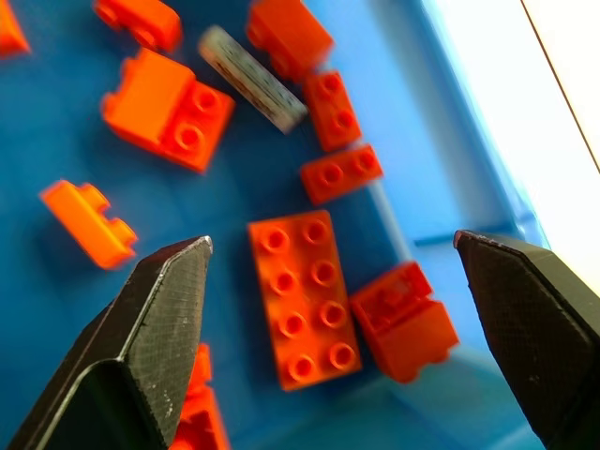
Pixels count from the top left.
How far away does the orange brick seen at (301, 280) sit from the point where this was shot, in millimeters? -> Approximately 136 millimeters
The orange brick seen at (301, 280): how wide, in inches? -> Approximately 1.2 inches
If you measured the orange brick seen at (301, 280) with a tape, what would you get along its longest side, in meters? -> Approximately 0.060 meters
